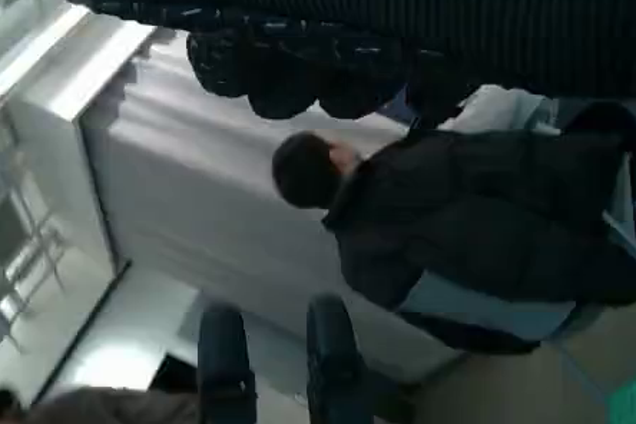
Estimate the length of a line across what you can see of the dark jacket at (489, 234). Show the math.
Physical size ≈ 32.1 cm
Edges: (488, 134), (490, 294)
Apparent size = √((490 - 488)² + (294 - 134)²) = 160 px
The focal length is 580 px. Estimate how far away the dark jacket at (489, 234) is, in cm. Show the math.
Depth = focal length · physical size / apparent size = 580 · 32.1 / 160 = 116.4 cm
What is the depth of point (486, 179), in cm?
113.6
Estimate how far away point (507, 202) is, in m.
1.107
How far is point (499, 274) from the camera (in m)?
1.065
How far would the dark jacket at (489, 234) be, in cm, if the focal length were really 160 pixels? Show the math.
Depth = focal length · physical size / apparent size = 160 · 32.1 / 160 = 32.1 cm
